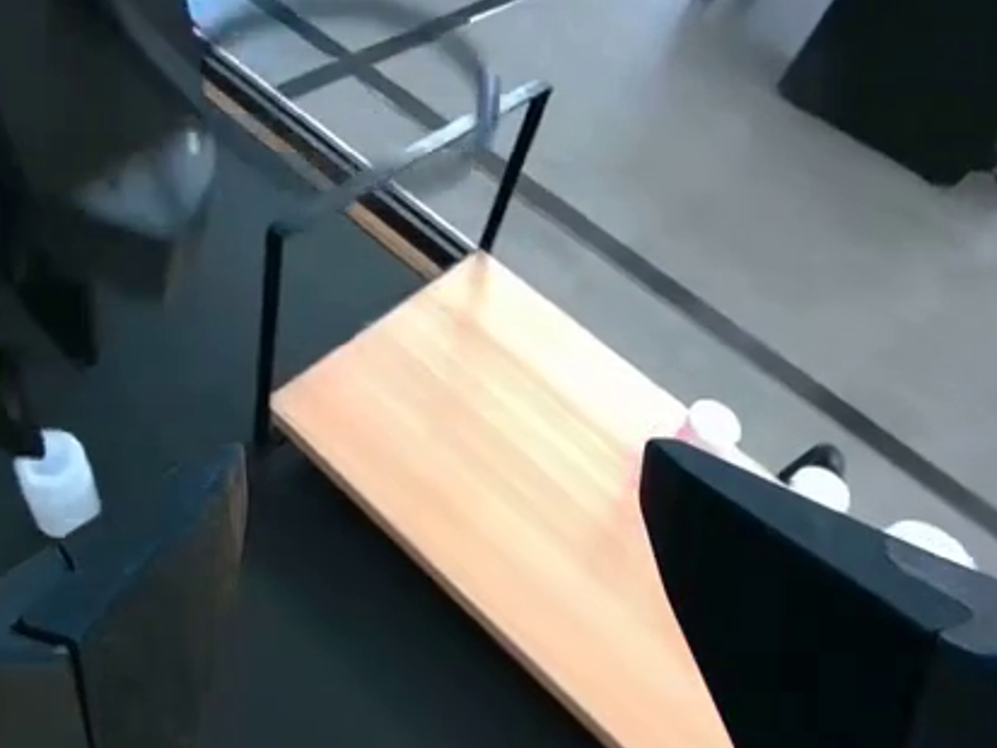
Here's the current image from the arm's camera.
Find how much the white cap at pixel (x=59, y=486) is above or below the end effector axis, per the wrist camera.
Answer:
About 14.1 centimeters down.
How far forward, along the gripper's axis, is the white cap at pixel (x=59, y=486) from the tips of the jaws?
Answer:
Still 23.8 centimeters.
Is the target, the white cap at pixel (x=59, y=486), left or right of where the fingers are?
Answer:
Easy: left.
